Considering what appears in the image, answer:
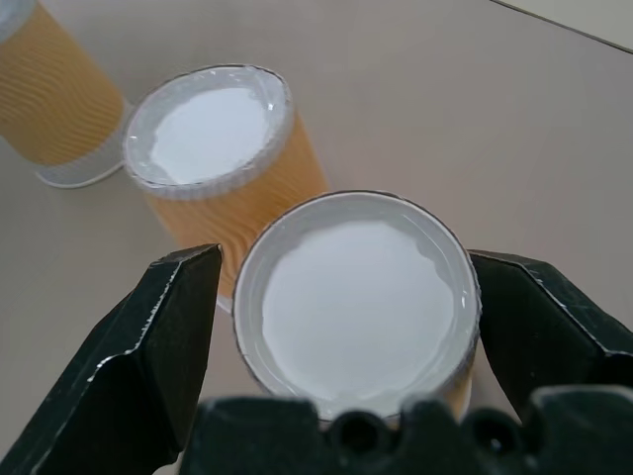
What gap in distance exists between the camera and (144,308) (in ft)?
0.209

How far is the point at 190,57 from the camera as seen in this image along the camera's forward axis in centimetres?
30.5

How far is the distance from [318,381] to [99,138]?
207 millimetres

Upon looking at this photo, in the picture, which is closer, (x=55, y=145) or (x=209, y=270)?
(x=209, y=270)

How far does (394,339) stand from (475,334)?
16mm

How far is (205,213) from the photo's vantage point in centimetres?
11.9

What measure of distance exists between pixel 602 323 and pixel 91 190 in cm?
26.4

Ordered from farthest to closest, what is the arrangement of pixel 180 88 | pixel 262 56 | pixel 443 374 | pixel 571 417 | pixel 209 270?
pixel 262 56 > pixel 180 88 > pixel 209 270 > pixel 443 374 > pixel 571 417

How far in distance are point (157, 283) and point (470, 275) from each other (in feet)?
0.205

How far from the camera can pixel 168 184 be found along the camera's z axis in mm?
116

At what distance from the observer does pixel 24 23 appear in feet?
0.586

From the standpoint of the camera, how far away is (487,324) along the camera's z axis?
90mm

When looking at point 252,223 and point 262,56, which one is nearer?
point 252,223

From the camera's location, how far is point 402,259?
0.288 feet

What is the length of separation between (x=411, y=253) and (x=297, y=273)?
26mm

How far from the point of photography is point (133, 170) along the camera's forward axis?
0.392 feet

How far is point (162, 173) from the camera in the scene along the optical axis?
11.9cm

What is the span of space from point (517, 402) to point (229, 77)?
0.127m

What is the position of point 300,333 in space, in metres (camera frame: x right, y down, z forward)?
(-0.002, 0.021, 0.084)

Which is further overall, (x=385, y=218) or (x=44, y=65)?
(x=44, y=65)

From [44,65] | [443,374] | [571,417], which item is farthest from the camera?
[44,65]

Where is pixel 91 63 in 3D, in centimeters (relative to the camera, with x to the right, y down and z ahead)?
(-12.2, -9.6, 21.3)

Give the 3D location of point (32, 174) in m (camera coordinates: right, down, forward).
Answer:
(-0.188, -0.042, 0.258)
